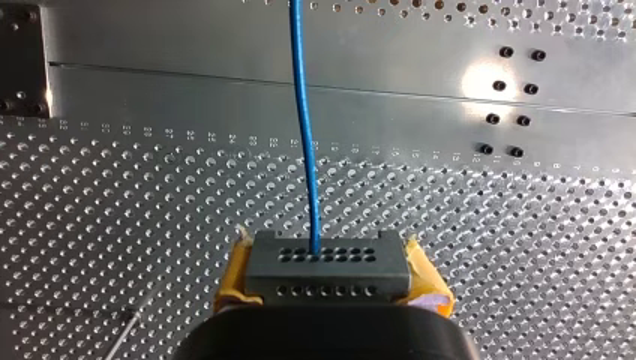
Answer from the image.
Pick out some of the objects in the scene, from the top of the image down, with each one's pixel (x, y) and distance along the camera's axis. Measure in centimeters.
- black bolt: [29, 15]; 39.5 cm
- black bolt: [539, 56]; 41.3 cm
- black metal plate: [23, 72]; 41.1 cm
- black bolt: [5, 105]; 41.9 cm
- black bolt: [38, 108]; 42.1 cm

